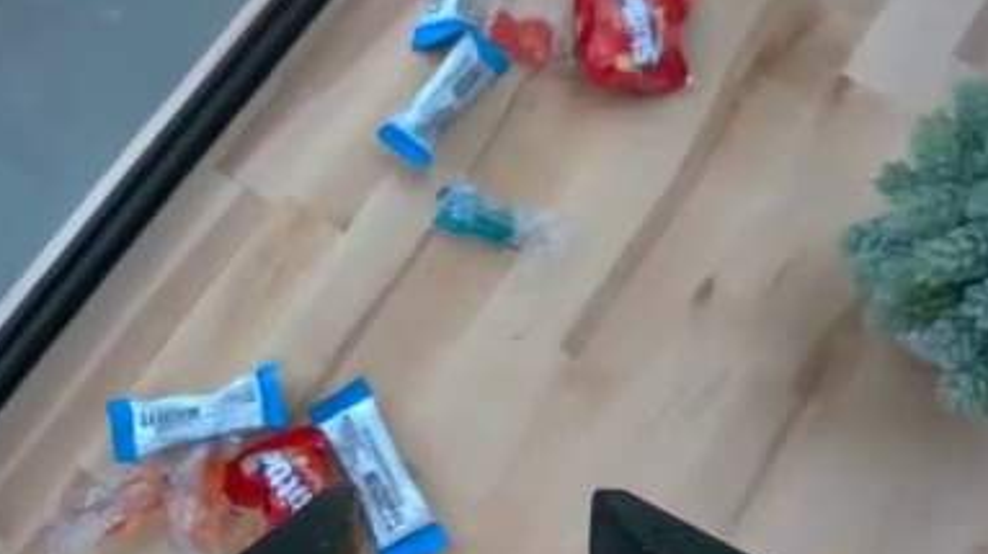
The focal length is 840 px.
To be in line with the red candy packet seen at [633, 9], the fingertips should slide 12 cm to the right.
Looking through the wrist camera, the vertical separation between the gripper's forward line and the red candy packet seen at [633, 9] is 9 cm up.
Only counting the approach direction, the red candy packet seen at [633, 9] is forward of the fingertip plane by 41 cm.
